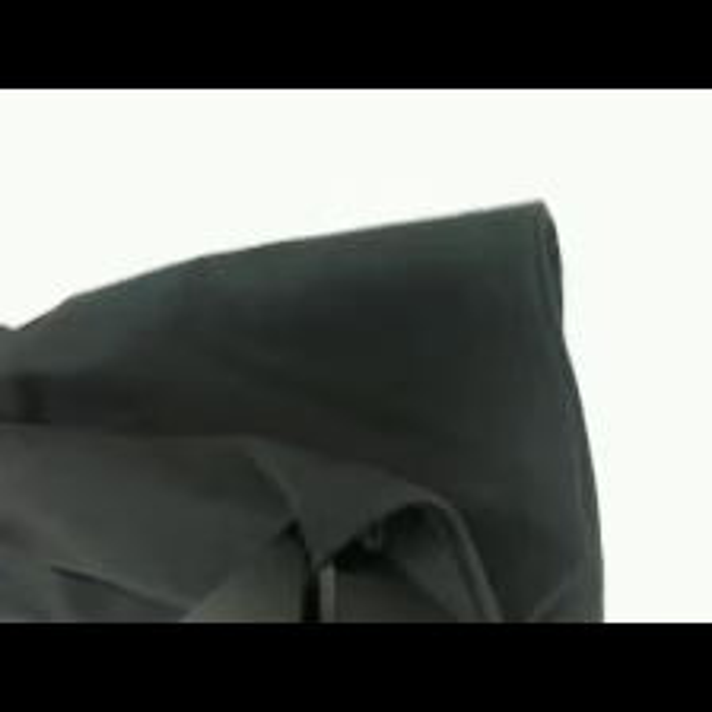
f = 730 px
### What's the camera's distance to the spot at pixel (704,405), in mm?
Around 197 mm

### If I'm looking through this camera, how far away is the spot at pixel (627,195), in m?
Around 0.195 m

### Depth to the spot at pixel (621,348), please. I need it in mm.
Around 205 mm

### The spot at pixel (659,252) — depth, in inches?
Around 7.7 in

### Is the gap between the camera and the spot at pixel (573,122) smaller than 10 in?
Yes

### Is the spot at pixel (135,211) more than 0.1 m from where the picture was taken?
Yes

